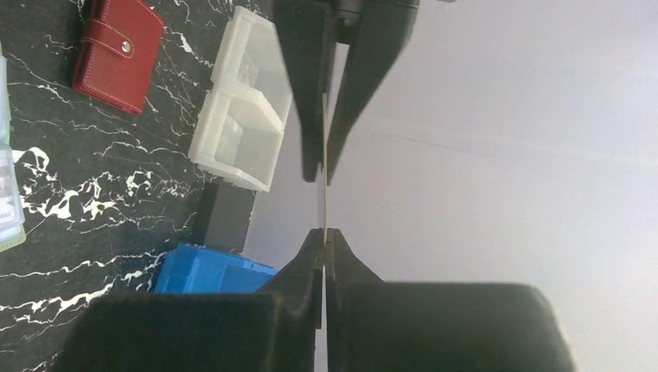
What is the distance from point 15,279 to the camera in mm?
280

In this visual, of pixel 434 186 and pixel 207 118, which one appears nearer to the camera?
pixel 207 118

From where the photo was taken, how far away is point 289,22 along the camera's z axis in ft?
0.44

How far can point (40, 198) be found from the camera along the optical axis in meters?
0.29

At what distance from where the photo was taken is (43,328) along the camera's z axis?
0.31 m

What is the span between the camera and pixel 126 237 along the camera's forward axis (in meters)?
0.40

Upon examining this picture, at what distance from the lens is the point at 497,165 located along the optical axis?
0.69 m

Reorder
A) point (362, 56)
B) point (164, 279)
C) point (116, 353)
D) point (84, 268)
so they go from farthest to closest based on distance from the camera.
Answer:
point (164, 279), point (84, 268), point (362, 56), point (116, 353)

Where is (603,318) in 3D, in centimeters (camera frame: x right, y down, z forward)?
(53.3, 25.1, 64.7)

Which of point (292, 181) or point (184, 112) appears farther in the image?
point (292, 181)

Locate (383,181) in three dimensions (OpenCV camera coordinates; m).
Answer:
(0.116, -0.017, 0.726)

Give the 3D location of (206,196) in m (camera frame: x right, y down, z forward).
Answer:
(-0.197, 0.011, 0.540)

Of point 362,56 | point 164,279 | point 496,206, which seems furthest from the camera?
point 496,206

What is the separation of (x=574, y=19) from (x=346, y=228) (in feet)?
2.12

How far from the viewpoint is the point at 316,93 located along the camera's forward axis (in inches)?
5.65

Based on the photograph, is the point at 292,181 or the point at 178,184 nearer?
the point at 178,184

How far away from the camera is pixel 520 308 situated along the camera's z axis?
0.04 metres

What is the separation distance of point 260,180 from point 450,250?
1.340 ft

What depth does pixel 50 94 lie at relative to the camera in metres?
0.28

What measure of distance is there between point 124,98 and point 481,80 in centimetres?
66.9

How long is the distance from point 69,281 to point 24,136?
0.487 feet

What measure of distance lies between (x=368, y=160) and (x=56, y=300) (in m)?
0.57

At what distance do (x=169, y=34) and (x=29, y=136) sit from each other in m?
0.20
